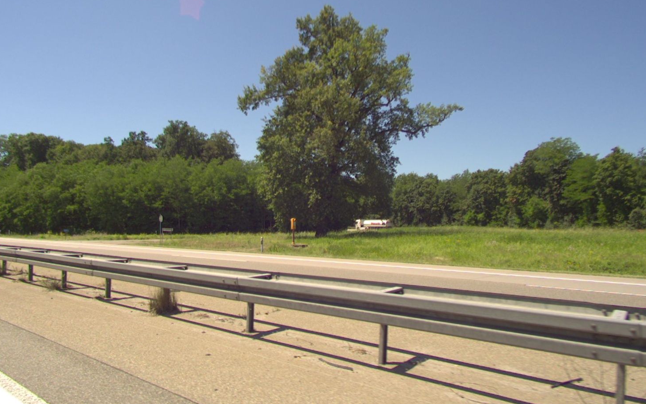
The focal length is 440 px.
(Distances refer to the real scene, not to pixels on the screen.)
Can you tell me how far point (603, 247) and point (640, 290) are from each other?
49.0ft

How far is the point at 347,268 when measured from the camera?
18.4m

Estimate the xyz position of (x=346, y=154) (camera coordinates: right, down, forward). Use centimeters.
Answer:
(229, -460, 4424)

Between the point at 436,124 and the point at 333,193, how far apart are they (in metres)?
11.7

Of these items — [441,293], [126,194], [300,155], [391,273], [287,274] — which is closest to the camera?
[441,293]

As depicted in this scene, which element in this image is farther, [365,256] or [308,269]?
[365,256]

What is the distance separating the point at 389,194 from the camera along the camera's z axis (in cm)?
4680

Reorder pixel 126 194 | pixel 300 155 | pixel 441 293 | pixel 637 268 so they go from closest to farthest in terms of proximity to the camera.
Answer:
pixel 441 293
pixel 637 268
pixel 300 155
pixel 126 194

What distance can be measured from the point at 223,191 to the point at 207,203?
140 inches

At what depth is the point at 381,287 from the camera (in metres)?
11.5

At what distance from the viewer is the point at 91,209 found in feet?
248

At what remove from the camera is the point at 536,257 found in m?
24.9

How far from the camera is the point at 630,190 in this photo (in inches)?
3249

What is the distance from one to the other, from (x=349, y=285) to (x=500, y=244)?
68.8ft

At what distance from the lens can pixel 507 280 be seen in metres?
14.8

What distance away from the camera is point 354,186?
46984mm

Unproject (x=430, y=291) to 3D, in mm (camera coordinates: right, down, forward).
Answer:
(2634, 2131, 11048)

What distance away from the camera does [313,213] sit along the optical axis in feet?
138

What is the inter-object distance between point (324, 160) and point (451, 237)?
1531 cm

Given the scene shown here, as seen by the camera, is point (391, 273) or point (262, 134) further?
point (262, 134)

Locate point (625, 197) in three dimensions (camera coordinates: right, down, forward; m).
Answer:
(51.80, -0.66, 80.79)

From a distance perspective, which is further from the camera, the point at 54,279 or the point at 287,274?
the point at 287,274

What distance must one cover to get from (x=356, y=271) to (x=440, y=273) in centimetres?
305
